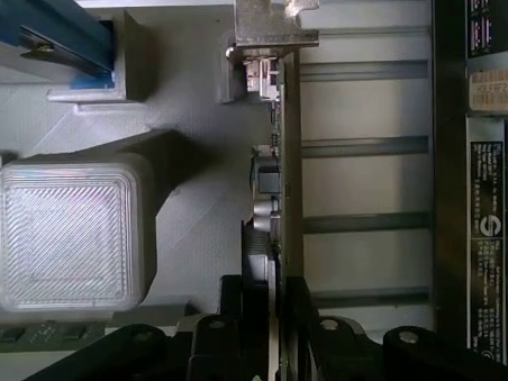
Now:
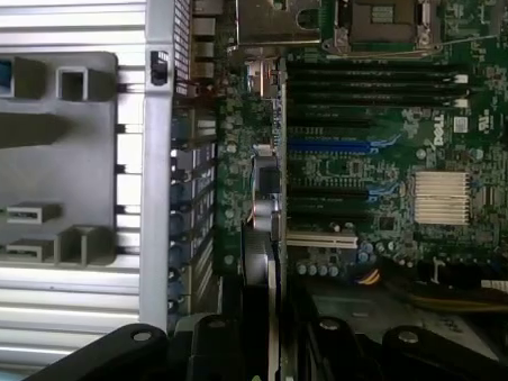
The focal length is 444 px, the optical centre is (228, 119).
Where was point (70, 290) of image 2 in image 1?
out of view
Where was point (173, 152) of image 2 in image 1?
out of view
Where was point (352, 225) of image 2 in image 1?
out of view
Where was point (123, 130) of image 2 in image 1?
[313, 157]
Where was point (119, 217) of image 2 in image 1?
hidden
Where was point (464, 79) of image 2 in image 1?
out of view
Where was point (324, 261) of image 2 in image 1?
out of view
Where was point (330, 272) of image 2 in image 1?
out of view
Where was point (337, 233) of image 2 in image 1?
out of view
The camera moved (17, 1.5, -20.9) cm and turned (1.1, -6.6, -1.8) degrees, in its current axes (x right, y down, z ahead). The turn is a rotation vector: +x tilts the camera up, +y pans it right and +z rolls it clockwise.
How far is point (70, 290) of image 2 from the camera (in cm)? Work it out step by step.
Match in image 1: out of view, so can't triangulate
Depth by eye ≈ 42.9 cm
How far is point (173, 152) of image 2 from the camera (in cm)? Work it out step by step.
Match in image 1: out of view, so can't triangulate
Depth by eye ≈ 25.6 cm
